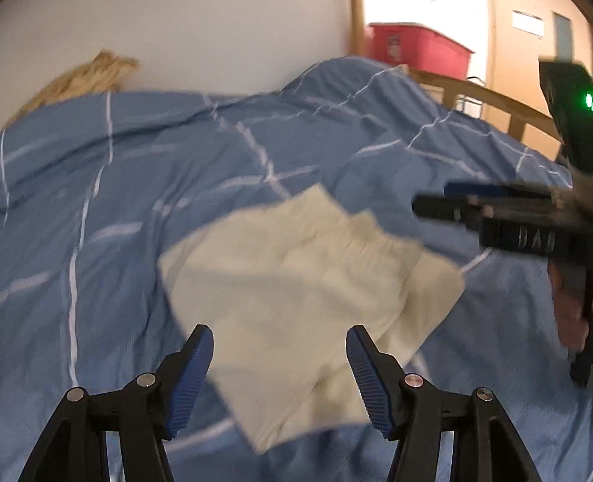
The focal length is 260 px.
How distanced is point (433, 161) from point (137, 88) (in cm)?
101.4

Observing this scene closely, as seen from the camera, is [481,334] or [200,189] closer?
[481,334]

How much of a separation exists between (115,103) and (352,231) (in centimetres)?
70.2

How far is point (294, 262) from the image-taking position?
0.724ft

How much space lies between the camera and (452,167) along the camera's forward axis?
0.397 meters

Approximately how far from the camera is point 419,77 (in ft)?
2.590

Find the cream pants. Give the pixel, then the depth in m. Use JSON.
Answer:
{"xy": [303, 296], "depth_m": 0.194}

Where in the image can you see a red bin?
(417, 46)

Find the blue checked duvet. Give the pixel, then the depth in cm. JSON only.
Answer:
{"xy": [91, 211], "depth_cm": 30.7}

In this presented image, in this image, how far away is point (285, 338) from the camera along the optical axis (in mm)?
167

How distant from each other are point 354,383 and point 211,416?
0.101 metres

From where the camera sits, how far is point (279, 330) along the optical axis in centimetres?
17.3

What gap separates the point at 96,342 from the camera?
0.180 m

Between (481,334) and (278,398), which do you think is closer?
(278,398)

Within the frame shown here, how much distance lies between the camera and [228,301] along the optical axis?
19.7cm

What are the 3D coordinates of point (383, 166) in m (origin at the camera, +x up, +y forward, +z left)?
(0.124, 0.405, -0.145)

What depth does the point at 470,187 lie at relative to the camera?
0.182m

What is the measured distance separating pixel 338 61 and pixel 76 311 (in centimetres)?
110.8

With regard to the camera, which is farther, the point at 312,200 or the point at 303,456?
the point at 312,200

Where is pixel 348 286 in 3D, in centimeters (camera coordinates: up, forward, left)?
(-3.5, 20.0, -4.1)
